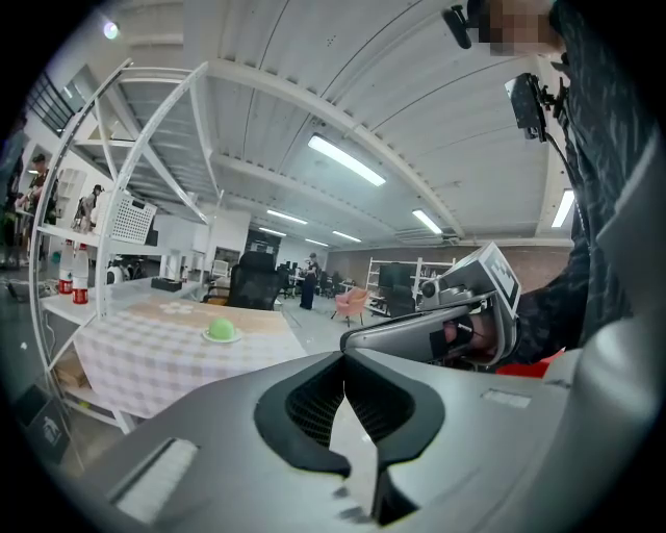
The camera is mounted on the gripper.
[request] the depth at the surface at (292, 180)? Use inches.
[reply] 119 inches
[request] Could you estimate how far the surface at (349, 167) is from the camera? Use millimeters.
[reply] 1885 millimeters
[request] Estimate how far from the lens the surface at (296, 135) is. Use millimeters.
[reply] 1835 millimeters
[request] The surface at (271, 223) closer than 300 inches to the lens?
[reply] Yes
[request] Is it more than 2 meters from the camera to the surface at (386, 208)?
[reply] Yes
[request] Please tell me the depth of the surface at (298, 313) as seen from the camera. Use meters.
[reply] 3.49 meters
